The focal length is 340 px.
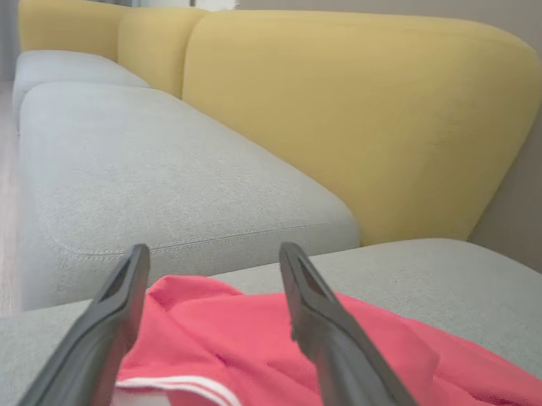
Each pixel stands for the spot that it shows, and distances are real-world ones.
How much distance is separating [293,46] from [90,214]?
0.67 metres

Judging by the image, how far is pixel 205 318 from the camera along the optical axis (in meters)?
0.20

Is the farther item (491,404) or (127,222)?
(127,222)

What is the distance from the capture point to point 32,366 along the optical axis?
0.19m

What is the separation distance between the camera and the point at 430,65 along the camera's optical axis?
0.62 metres

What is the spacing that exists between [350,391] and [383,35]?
0.76 meters

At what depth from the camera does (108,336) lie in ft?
0.22

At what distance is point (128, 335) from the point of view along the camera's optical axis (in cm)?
7.7

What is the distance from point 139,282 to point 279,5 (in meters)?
1.53

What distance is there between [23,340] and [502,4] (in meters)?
1.02

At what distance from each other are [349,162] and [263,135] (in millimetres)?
312

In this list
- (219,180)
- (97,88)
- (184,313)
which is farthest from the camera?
(97,88)

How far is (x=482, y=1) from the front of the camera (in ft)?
2.72

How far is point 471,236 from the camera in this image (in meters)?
0.86

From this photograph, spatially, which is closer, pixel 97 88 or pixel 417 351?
pixel 417 351

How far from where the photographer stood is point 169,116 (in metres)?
0.89

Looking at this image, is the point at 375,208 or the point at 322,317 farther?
the point at 375,208

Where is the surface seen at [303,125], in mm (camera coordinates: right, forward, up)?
(73, 838, 184)

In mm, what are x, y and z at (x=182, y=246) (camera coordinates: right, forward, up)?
(-118, 436, -58)

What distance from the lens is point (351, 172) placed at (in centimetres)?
73.3

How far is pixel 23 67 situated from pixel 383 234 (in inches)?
67.04

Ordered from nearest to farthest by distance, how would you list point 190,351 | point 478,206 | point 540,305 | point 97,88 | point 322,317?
1. point 322,317
2. point 190,351
3. point 540,305
4. point 478,206
5. point 97,88

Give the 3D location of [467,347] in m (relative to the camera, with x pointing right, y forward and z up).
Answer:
(0.160, 0.296, -0.120)
